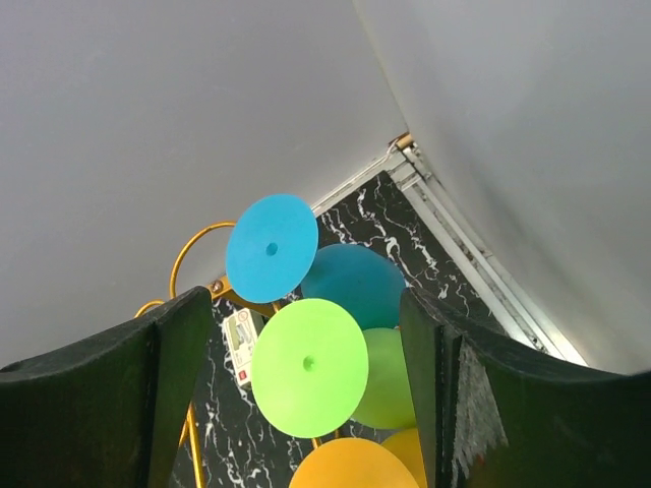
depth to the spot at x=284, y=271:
25.0 centimetres.
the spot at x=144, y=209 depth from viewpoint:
56.9 centimetres.
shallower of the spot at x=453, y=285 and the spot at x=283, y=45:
The spot at x=283, y=45.
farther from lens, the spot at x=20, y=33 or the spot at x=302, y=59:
The spot at x=302, y=59.
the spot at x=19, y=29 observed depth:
35.8 centimetres.
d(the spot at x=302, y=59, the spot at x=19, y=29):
28.3 centimetres.
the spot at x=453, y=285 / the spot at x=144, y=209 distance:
44.3 centimetres.
